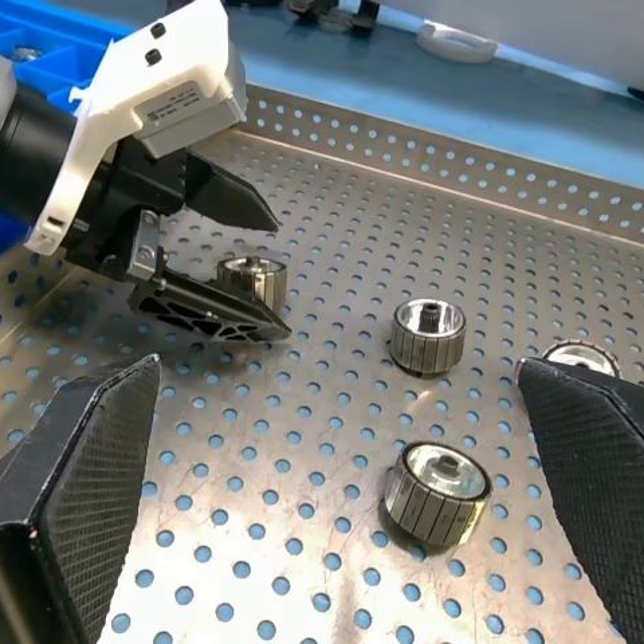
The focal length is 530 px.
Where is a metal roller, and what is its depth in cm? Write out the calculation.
Pixel: (439, 490)
Edges: (390, 476), (481, 512)
Size in pixels = sqrt((481 - 390)**2 + (512 - 476)**2) = 98 px
Real size ~ 3.5 cm
Depth = focal length * real size / size in pixels = 530 * 3.5 / 98 = 18.9 cm
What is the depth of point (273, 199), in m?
0.370
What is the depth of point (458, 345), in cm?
26.0
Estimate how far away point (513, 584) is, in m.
0.199
